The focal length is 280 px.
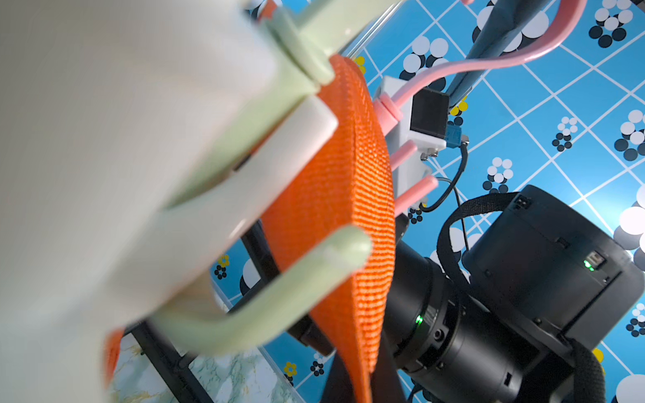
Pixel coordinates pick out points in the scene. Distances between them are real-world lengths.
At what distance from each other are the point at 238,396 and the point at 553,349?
56.5cm

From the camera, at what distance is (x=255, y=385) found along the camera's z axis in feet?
1.95

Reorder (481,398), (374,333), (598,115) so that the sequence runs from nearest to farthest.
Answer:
(374,333) < (481,398) < (598,115)

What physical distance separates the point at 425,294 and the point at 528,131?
48.6 cm

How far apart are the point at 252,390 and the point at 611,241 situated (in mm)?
623

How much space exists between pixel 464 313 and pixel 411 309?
32mm

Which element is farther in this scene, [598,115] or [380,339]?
[598,115]

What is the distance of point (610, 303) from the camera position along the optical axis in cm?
12.0

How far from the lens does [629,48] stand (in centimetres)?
38.8

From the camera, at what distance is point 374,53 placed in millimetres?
547

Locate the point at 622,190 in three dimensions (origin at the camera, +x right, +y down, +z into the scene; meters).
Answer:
(0.527, -0.015, 0.422)

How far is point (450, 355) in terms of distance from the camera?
5.51 inches

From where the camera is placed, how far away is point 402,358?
0.469ft

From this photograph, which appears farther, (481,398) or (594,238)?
(481,398)

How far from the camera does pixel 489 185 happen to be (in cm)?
50.1

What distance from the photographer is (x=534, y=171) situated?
0.47 m

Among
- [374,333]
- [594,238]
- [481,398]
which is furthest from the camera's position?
[481,398]

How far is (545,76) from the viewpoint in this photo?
1.440 feet

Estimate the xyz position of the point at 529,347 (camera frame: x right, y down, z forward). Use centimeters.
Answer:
(11.2, 7.4, 14.4)

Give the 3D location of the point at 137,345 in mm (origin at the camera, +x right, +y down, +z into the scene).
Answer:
(-285, 206, 498)

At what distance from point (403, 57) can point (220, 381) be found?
0.67 m

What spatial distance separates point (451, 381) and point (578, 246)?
0.09m

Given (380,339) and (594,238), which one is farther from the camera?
(594,238)
